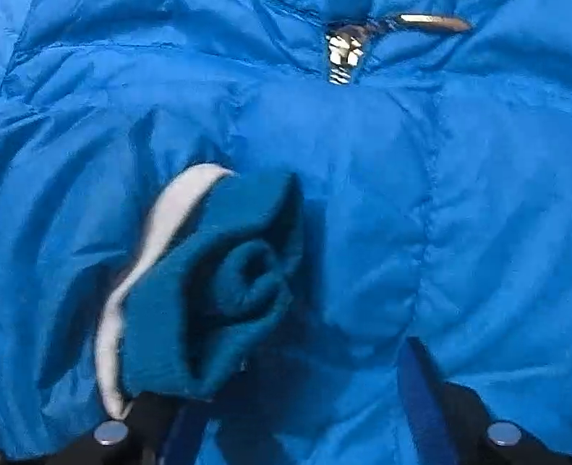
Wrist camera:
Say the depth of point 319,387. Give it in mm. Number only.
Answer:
127
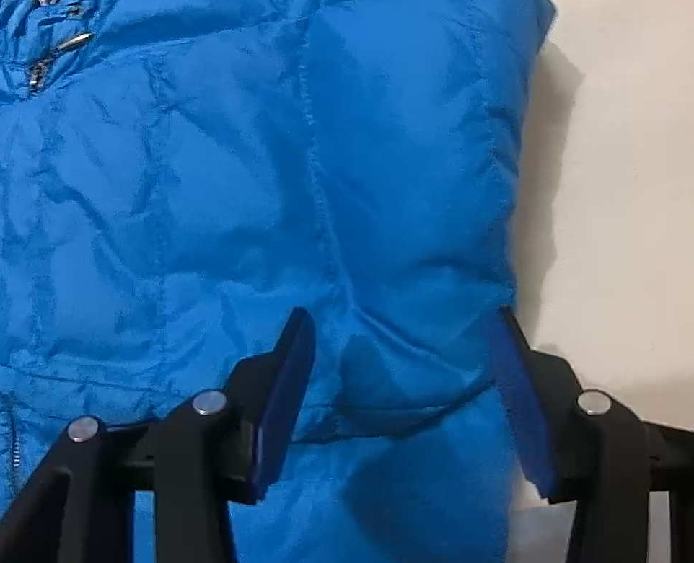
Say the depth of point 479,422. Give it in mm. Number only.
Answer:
148
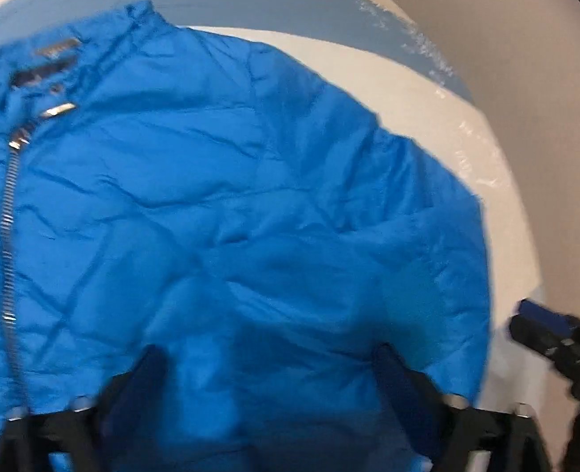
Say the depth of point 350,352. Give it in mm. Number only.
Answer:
128
